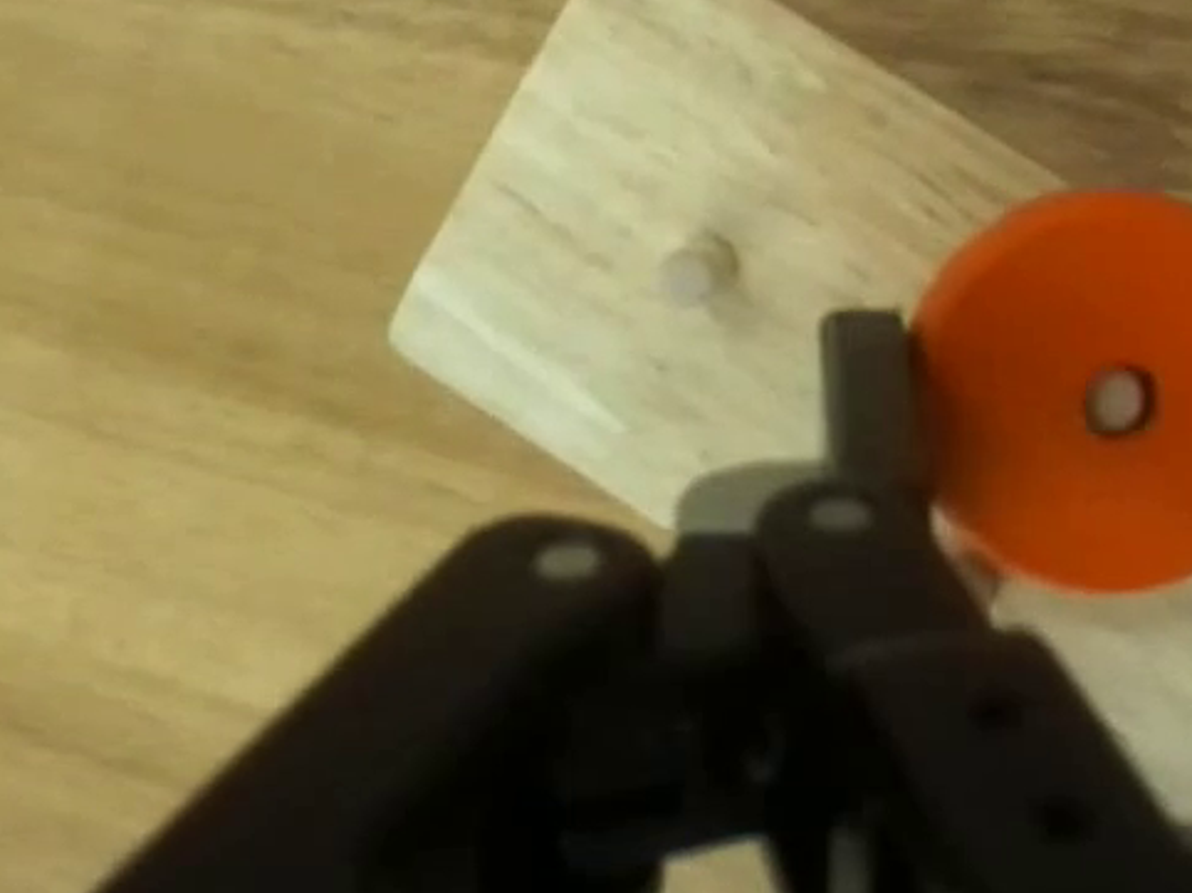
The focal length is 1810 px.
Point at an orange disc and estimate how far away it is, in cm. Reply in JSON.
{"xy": [1104, 327], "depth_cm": 16.1}
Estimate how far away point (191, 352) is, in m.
0.215
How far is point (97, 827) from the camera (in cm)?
22.2
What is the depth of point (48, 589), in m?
0.221
